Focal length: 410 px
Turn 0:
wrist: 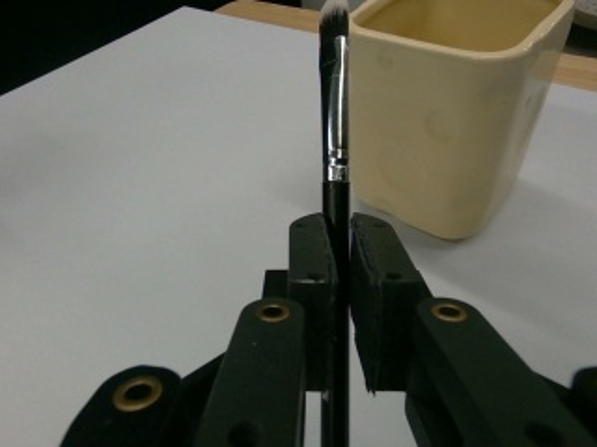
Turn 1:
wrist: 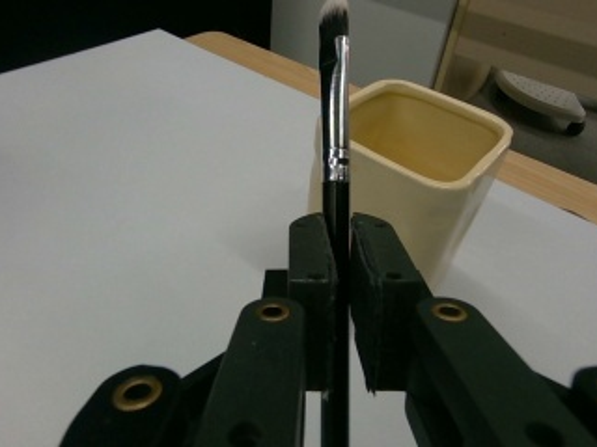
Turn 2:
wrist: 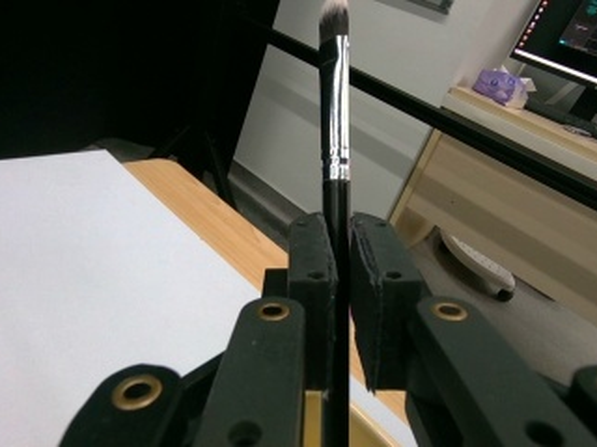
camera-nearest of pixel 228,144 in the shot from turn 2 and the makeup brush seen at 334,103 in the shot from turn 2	makeup brush seen at 334,103 in the shot from turn 2
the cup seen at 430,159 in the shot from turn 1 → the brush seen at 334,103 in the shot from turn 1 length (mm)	176
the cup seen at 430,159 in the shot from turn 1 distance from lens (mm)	249
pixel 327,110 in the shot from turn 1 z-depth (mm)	91
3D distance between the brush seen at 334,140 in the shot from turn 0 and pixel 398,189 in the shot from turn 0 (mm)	132
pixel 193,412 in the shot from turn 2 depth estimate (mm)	60
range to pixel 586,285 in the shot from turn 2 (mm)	1123
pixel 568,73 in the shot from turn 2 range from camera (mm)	1350
